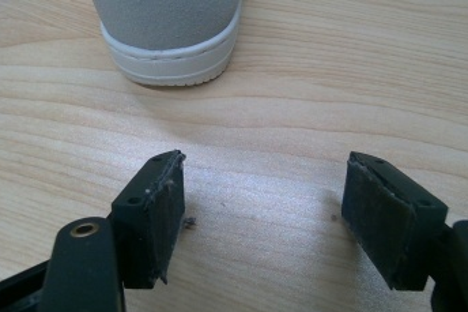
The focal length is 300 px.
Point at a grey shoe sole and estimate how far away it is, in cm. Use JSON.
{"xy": [185, 66], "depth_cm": 11.9}
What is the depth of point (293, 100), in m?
0.132
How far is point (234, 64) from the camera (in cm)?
14.2
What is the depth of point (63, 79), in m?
0.137
